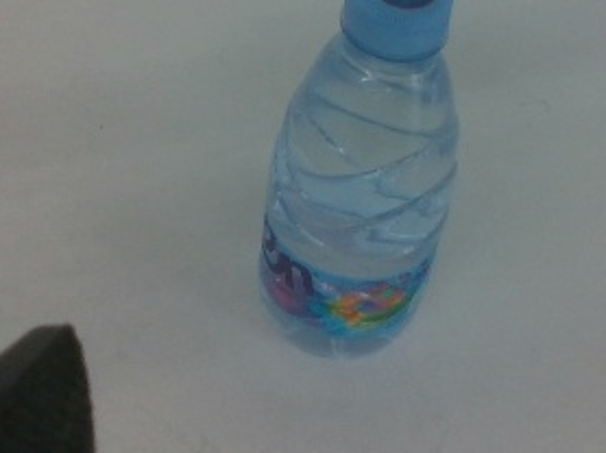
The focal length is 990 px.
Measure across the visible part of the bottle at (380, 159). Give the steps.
Actual size: about 6.3 cm
Endpoints: (278, 141), (453, 173)
Apparent size = sqrt((453 - 278)^2 + (173 - 141)^2) = 178 px
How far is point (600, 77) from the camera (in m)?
0.55
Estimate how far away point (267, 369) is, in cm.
38.3
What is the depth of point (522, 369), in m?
0.40
